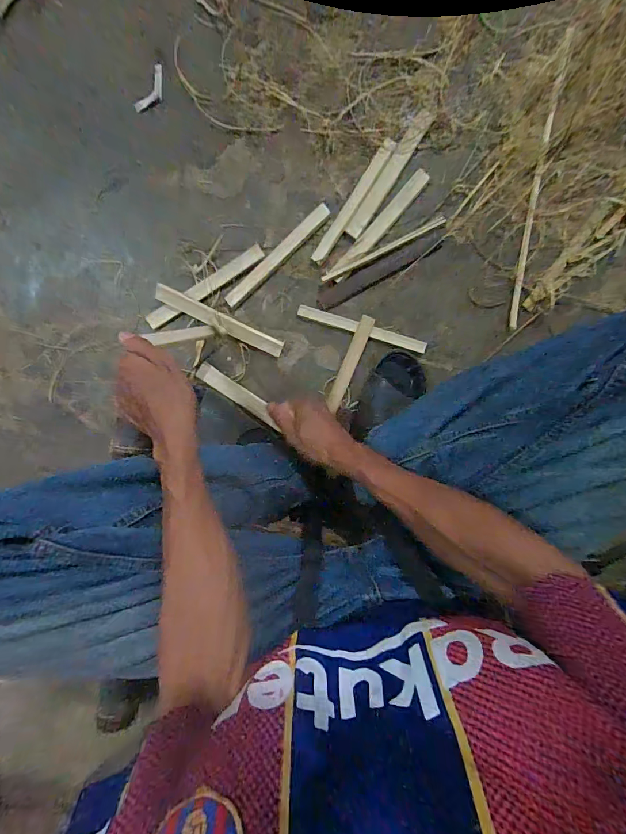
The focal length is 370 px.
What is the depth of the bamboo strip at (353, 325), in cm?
61.8
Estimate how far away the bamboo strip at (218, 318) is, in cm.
60.9
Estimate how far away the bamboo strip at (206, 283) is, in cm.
60.7
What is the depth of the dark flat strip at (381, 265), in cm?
60.7
